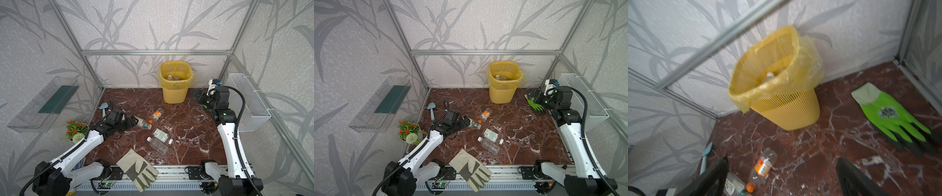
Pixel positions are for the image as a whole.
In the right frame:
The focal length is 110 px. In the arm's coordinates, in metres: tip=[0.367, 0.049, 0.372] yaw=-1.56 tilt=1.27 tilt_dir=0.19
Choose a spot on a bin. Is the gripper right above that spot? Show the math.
Bin: pixel (786, 115)
Going straight down, the gripper lands at: (840, 193)
Gap right in the image ~ -0.085 m
Gap up in the image ~ 0.193 m
Image right, in the arm's axes = (cos(yaw), sin(yaw)) = (cos(-1.56), sin(-1.56)) = (0.011, -1.000)
Image up, in the arm's axes = (-sin(yaw), cos(yaw)) = (1.000, 0.011)
Move = gap right * image right + gap up * image up = -0.085 * (0.011, -1.000) + 0.193 * (1.000, 0.011) = (0.192, 0.087) m
New position = tip + move = (0.367, 0.049) + (0.192, 0.087) = (0.559, 0.136) m
Length of the move = sqrt(0.192**2 + 0.087**2) = 0.211 m
Lined up (within 0.02 m)? 0.211 >= 0.02, so no
